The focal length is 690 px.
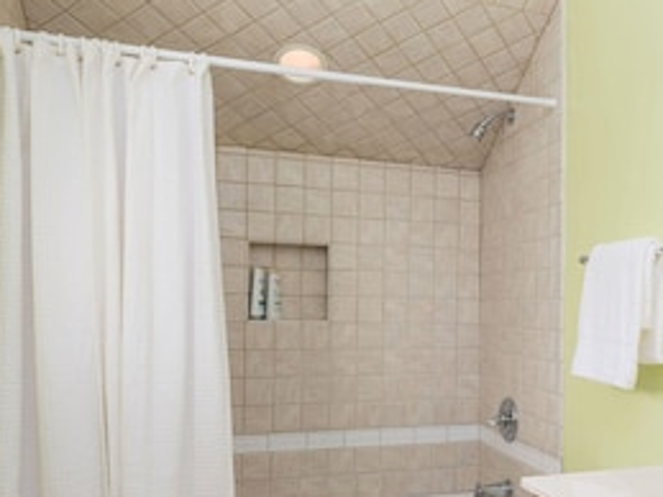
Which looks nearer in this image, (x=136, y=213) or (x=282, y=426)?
(x=136, y=213)

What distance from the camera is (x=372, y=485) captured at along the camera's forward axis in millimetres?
3040

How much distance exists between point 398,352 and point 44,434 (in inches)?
59.4

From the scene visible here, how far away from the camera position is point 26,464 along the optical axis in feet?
6.84

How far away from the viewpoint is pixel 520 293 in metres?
2.70

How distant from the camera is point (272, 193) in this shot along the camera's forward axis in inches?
125

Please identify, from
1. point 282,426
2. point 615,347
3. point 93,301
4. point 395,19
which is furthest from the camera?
point 282,426

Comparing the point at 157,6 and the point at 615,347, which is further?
the point at 157,6

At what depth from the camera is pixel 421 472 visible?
3.07 meters

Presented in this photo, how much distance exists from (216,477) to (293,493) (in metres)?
0.97

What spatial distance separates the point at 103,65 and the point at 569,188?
144 cm

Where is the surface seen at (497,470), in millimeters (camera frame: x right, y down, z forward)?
(694, 933, 2777)

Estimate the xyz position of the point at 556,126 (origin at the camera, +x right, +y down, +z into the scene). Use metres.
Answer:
(0.81, -0.44, 2.42)

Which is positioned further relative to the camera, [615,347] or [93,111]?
[93,111]

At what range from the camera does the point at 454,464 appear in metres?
3.08

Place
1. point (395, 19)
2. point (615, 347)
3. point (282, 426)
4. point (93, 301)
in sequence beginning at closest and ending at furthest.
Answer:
point (615, 347), point (93, 301), point (395, 19), point (282, 426)

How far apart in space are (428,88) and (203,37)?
31.8 inches

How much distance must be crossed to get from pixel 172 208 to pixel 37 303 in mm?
421

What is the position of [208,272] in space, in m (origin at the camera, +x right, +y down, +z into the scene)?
(-0.33, 0.08, 2.20)

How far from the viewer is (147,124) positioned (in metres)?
2.23

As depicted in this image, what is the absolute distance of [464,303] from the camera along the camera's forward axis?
10.5 ft

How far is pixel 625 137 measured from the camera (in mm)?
1934

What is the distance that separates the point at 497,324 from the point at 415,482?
81 centimetres
